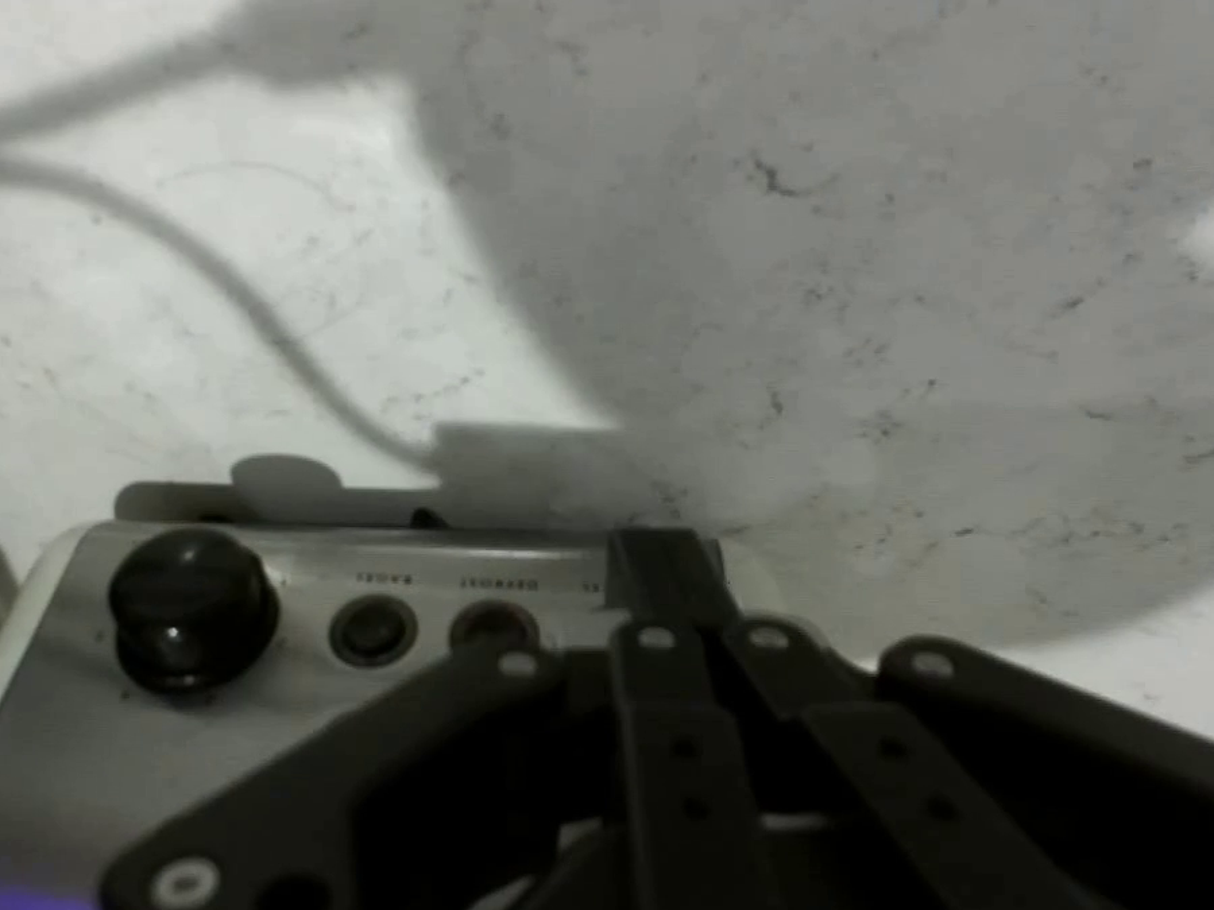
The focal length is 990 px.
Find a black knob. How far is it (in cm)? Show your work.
Position in the image: (190, 611)
Edges: (114, 624), (275, 596)
Size in the image = √((275 - 114)² + (624 - 596)²) = 163 px
Actual size ≈ 2.8 cm
Distance from the camera = focal length × actual size / size in the image = 990 × 2.8 / 163 = 17.0 cm
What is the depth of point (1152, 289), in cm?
17.2
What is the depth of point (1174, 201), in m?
0.160
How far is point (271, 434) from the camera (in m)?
0.217
